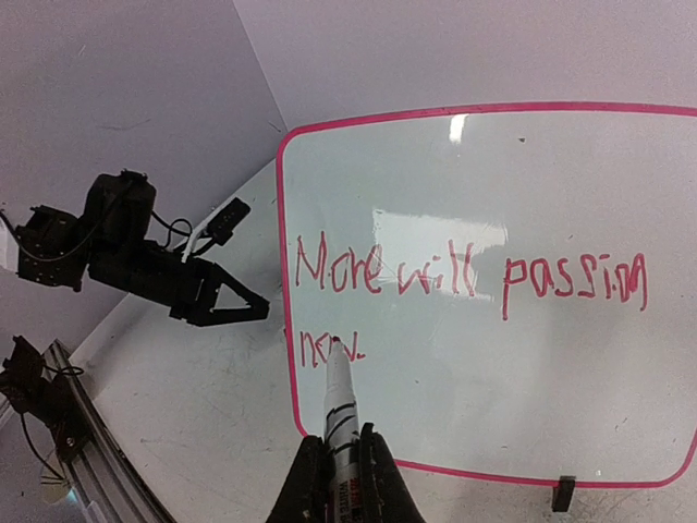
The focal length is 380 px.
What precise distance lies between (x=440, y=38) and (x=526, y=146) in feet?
1.481

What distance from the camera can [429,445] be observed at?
268 mm

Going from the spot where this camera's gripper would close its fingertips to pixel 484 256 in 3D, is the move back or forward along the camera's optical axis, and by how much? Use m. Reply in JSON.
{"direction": "forward", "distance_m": 0.140}

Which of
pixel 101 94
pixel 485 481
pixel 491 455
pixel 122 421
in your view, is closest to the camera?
pixel 491 455

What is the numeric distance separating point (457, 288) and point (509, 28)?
47.0cm

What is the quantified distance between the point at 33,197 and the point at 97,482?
1.619 ft

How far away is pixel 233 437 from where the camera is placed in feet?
1.251

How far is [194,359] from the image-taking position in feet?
1.616

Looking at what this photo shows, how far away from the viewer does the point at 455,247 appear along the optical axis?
242 mm

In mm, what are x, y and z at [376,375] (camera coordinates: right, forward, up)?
(28, 281, -88)

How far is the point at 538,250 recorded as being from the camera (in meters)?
0.217

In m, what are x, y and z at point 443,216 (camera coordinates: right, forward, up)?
(0.069, 0.244, 0.030)

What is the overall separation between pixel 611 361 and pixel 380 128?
0.749 ft

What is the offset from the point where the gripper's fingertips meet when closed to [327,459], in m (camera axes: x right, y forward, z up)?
(-0.005, -0.013, 0.005)

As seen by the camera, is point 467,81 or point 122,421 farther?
point 467,81

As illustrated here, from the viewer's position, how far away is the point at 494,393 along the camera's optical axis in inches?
9.46

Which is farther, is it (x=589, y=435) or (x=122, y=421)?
(x=122, y=421)

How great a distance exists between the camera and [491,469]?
0.247 m

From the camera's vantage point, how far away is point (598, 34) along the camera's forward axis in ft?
1.242

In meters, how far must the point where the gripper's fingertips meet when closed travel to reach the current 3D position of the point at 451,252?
0.176

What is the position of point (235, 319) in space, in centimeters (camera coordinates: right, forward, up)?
(-11.0, 38.4, -6.1)

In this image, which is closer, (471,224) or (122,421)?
(471,224)

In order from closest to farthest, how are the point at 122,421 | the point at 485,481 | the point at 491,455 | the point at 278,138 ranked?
the point at 491,455 → the point at 485,481 → the point at 122,421 → the point at 278,138

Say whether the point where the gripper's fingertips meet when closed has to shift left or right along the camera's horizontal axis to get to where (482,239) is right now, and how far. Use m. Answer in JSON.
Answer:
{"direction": "right", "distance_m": 0.091}

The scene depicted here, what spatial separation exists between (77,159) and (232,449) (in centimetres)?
58.2

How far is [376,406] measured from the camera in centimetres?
28.5

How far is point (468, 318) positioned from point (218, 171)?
735 mm
